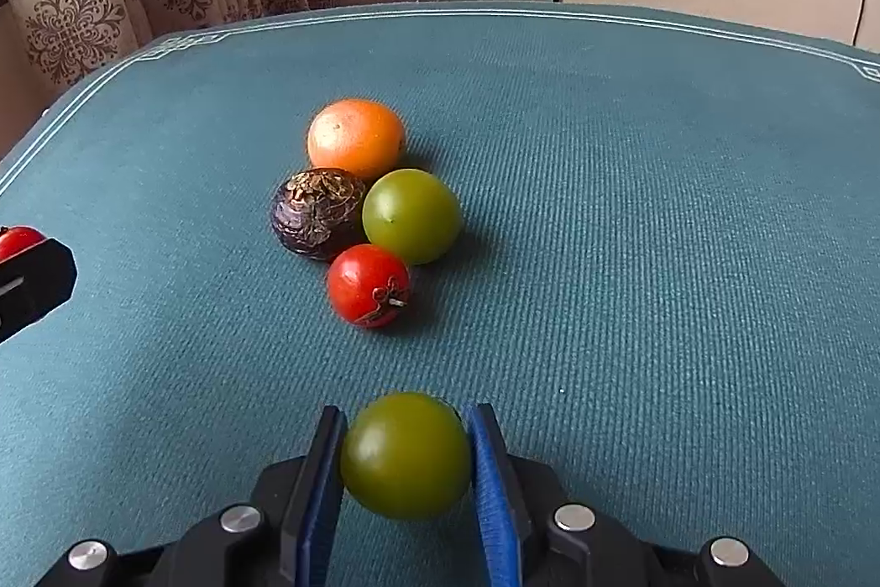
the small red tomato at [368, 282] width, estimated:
1.0 inches
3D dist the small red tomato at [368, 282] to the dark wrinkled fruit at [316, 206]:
1.8 inches
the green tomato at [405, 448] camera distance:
4.0 inches
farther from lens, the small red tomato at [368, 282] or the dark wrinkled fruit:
the dark wrinkled fruit
